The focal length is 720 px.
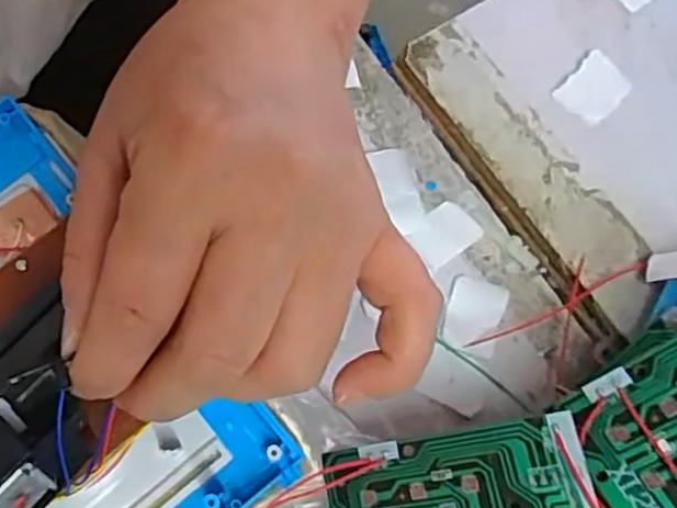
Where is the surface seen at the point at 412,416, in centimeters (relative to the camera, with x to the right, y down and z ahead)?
(2.5, 6.1, 27.7)

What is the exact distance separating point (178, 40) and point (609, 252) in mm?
187

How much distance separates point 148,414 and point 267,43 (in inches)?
4.13

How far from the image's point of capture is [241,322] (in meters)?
0.172

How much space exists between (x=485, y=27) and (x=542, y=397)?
0.486 ft

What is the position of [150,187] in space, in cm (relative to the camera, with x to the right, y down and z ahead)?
(-4.4, -1.5, 16.2)

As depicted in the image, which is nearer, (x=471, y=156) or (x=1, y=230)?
(x=1, y=230)

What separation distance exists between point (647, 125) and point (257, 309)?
20.6cm

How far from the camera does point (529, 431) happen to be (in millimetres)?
216

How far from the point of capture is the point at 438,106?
304 millimetres

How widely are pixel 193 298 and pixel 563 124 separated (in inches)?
7.53

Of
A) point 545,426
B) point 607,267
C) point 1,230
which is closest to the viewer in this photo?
point 545,426

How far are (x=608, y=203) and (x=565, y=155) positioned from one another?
0.079 ft

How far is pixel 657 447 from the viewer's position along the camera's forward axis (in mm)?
217

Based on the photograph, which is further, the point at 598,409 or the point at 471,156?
the point at 471,156

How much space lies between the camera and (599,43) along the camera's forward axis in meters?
0.318

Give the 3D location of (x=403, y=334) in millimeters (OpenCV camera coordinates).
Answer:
(15, 21, 195)

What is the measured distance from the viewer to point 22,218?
9.50 inches

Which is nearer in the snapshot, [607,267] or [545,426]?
[545,426]

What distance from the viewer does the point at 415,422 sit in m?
0.276

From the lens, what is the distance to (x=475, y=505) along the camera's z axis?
215 millimetres

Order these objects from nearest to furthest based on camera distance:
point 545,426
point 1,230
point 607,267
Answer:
1. point 545,426
2. point 1,230
3. point 607,267

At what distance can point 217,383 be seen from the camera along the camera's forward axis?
173 millimetres
